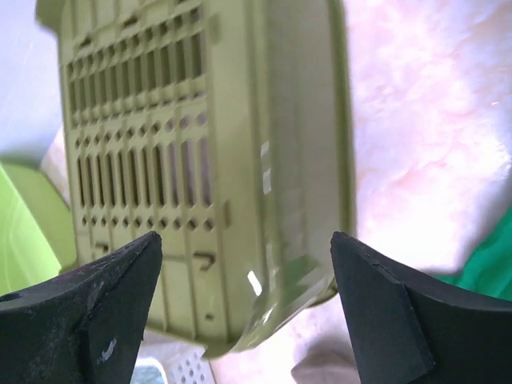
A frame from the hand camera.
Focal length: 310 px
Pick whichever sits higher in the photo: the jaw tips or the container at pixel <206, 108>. In the photo, the container at pixel <206, 108> appears higher than the jaw tips.
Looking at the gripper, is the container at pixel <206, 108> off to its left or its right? Relative to the gripper, the container at pixel <206, 108> is on the left.
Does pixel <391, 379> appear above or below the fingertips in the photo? In the photo, pixel <391, 379> is below the fingertips.
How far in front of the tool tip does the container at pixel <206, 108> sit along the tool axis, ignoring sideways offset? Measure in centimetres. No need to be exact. The fingertips would draw level with the container at pixel <206, 108> after a forward move of 11 centimetres.
